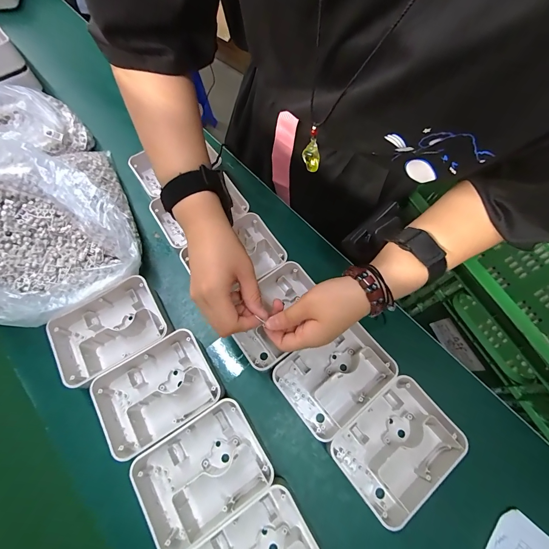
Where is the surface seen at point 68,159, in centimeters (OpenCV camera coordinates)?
(-31.6, -17.6, 45.1)

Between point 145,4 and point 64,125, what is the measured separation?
0.386 m

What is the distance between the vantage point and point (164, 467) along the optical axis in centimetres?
33.3

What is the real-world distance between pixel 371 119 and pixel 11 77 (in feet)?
2.190

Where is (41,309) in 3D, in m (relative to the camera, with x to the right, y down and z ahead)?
(-0.269, 0.040, 0.339)

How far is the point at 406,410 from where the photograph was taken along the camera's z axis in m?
0.354

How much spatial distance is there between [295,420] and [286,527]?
102mm

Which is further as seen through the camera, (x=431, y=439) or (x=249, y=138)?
(x=249, y=138)

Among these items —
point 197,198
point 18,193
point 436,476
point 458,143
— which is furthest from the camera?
point 18,193

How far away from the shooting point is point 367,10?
17.1 centimetres

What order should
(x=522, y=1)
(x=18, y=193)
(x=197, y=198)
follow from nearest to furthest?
(x=522, y=1)
(x=197, y=198)
(x=18, y=193)

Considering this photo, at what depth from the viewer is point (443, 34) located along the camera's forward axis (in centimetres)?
15.1

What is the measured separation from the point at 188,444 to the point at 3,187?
0.436 metres

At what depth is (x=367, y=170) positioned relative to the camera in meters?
0.350

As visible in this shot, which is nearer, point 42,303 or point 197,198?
point 197,198

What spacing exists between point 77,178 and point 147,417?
326 mm

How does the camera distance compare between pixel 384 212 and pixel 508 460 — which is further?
pixel 508 460

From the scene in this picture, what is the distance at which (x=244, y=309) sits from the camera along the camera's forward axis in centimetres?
30.1

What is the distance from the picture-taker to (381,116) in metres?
0.206

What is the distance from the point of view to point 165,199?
29.6 centimetres

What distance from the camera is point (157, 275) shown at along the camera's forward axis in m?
0.440

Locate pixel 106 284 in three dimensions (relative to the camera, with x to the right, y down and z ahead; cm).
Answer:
(-21.3, 1.3, 37.1)

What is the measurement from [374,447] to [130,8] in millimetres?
481
